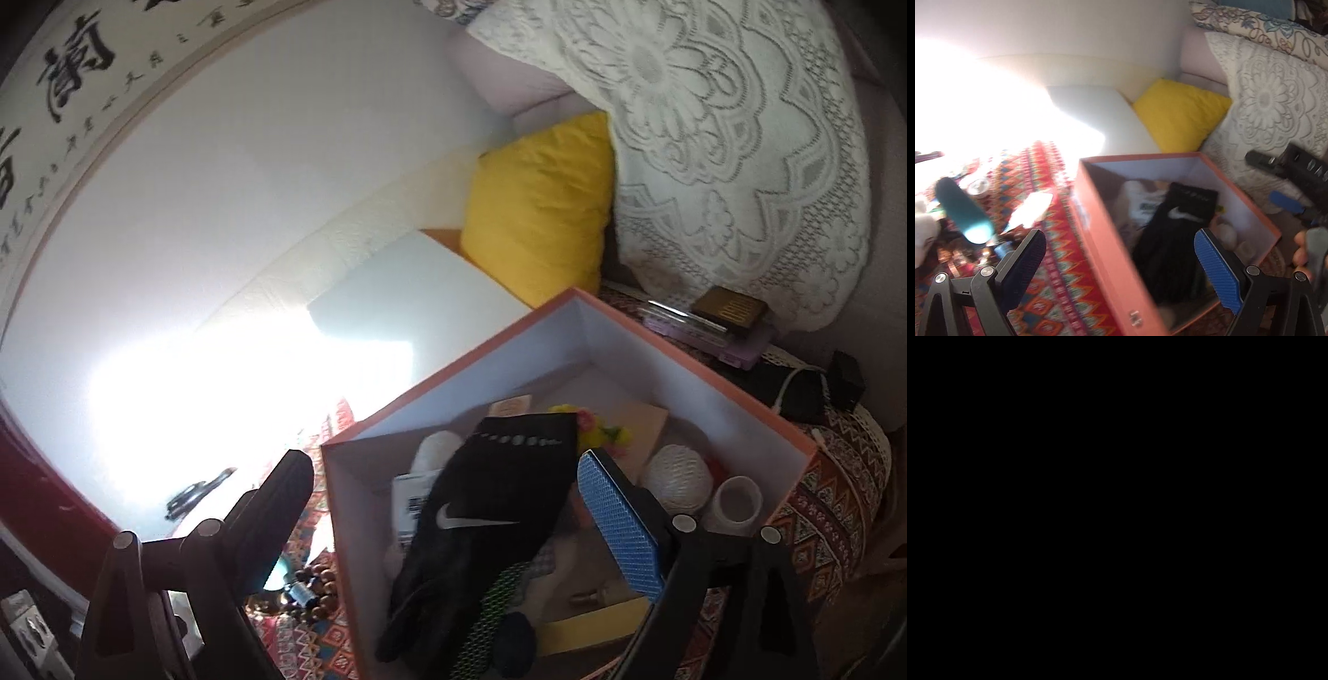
> Which is closer to the camera if you compare the surface at (x=1227, y=191) and the surface at (x=1201, y=165)?
a. the surface at (x=1201, y=165)
b. the surface at (x=1227, y=191)
b.
> Calculate the distance from the surface at (x=1227, y=191) to the surface at (x=1201, y=235).
a. 31.3 cm
b. 17.3 cm
a.
> How long would a straight line from the surface at (x=1139, y=214) to the surface at (x=1035, y=257) be?
a. 4.6 cm
b. 45.4 cm
c. 9.9 cm
d. 21.2 cm
d.
> Compute the depth of the surface at (x=1219, y=179) in camera coordinates.
a. 76.3 cm
b. 165.2 cm
c. 357.6 cm
d. 35.3 cm
d.
> Compare the depth of the surface at (x=1139, y=214) and the surface at (x=1201, y=235). Which is farther?
a. the surface at (x=1139, y=214)
b. the surface at (x=1201, y=235)
a.
